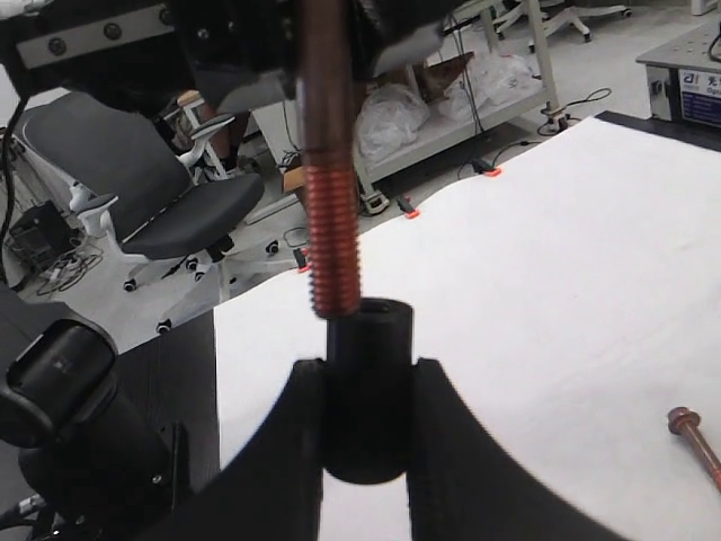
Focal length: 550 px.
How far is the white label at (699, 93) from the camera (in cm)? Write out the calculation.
Actual size ≈ 6.7 cm
Edge pixels: (699, 71), (699, 122)
Size in the image = 122 - 71 = 51 px
Distance = focal length × actual size / size in the image = 550 × 6.7 / 51 = 72.3 cm
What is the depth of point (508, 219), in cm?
64.8
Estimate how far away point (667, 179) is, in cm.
59.4
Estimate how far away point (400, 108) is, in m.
2.55
